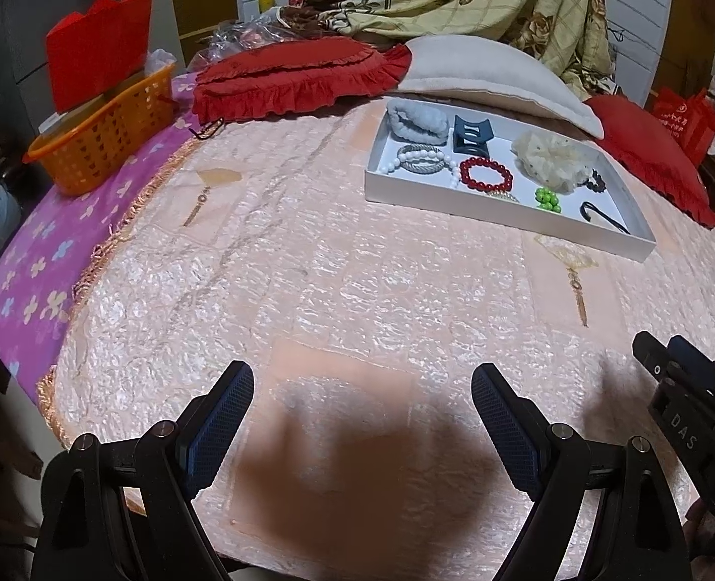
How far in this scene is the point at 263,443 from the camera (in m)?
0.161

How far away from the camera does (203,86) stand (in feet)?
1.309

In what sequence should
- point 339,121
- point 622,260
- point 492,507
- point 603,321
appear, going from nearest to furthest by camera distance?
point 492,507, point 603,321, point 622,260, point 339,121

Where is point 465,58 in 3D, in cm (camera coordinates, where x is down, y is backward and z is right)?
(-39.0, -39.2, 18.0)

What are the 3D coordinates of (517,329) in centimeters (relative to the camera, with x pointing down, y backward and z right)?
(2.8, -20.4, 11.6)

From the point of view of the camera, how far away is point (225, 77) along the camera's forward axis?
377 millimetres

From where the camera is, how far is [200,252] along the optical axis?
0.819 feet

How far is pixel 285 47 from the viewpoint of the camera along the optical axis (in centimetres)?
41.0

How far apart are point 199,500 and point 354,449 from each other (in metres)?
0.102

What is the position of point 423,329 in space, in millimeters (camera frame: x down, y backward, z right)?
(26, -206, 44)

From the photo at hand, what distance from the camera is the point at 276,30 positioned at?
670mm

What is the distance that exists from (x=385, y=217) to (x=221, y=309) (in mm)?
159

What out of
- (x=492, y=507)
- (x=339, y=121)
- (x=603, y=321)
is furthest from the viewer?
(x=339, y=121)

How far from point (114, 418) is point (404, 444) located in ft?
0.666

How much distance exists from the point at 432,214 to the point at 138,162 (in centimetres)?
44.4

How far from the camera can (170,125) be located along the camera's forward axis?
43.9 cm

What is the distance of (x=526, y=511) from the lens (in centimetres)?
13.0

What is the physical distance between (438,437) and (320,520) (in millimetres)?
84

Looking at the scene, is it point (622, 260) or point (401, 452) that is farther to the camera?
point (622, 260)

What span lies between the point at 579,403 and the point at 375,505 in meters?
0.152

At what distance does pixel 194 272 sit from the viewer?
9.33 inches

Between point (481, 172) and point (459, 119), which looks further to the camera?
point (459, 119)

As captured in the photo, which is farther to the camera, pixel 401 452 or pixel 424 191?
pixel 424 191
